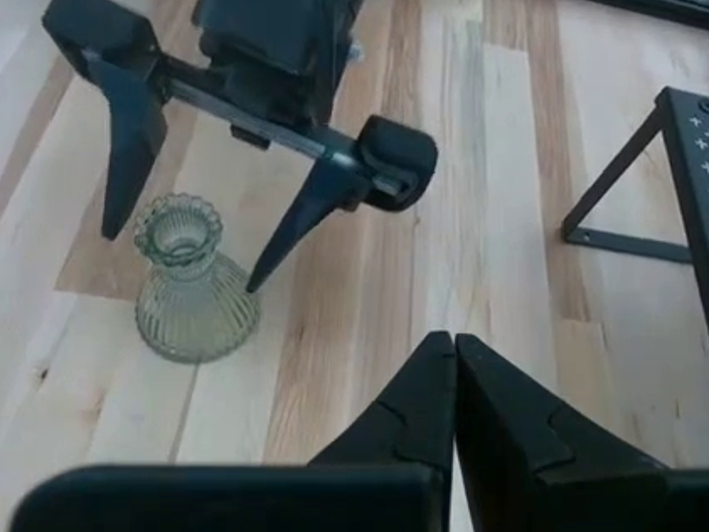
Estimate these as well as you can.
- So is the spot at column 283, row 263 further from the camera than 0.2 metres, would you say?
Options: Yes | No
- Yes
